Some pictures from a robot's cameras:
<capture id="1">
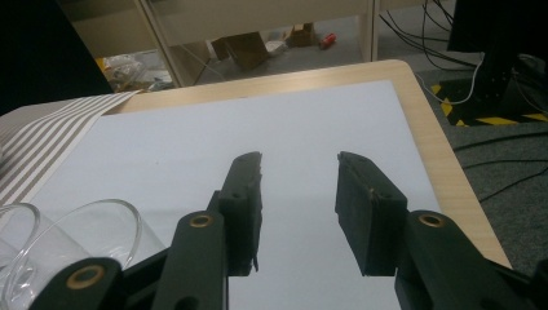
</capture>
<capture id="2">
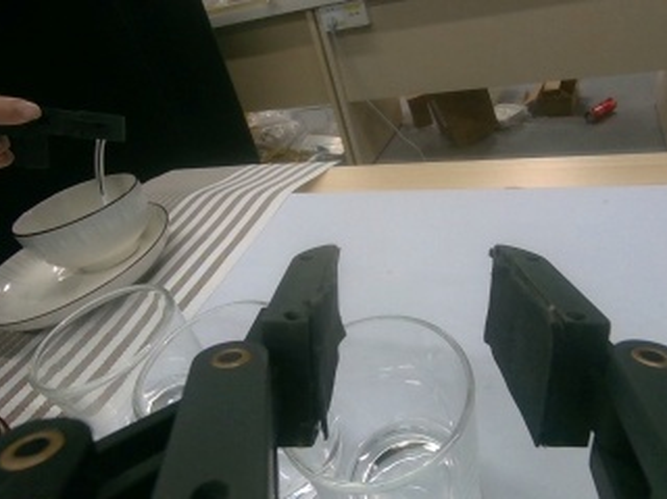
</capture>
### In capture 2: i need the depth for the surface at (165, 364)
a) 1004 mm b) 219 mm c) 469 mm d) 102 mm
b) 219 mm

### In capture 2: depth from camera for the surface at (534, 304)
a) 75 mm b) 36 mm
a) 75 mm

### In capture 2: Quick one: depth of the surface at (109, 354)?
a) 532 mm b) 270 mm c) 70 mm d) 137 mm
b) 270 mm

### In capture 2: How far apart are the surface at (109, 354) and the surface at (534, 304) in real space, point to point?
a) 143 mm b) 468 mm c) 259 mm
c) 259 mm

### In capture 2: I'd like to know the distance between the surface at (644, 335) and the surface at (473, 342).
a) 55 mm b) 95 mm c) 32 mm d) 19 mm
b) 95 mm

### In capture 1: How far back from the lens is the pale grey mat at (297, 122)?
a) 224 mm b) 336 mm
b) 336 mm

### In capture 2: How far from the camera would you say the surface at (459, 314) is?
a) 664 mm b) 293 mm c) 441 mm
b) 293 mm

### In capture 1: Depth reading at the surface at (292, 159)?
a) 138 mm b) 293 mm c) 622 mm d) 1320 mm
b) 293 mm

